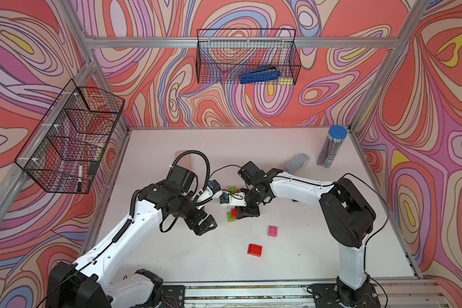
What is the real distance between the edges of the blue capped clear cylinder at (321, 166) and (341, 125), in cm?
19.8
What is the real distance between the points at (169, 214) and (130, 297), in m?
0.207
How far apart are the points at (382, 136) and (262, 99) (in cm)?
55.0
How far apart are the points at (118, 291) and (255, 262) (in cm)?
46.1
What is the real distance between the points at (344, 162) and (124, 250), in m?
0.965
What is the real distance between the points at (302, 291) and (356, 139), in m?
0.814
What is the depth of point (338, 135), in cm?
93.0
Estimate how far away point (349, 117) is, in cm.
122.4
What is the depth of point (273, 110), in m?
1.197
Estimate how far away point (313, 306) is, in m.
0.745
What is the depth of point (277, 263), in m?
0.816
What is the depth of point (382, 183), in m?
1.047
